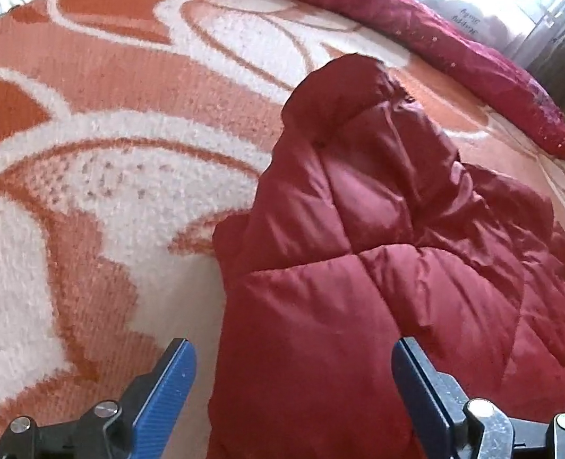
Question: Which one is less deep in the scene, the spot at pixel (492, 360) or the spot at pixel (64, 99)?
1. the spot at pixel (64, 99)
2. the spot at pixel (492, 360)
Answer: 2

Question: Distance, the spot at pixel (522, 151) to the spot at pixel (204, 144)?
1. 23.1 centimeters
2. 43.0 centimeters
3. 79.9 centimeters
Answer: 3

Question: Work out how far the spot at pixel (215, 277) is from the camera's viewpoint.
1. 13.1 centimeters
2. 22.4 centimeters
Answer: 2

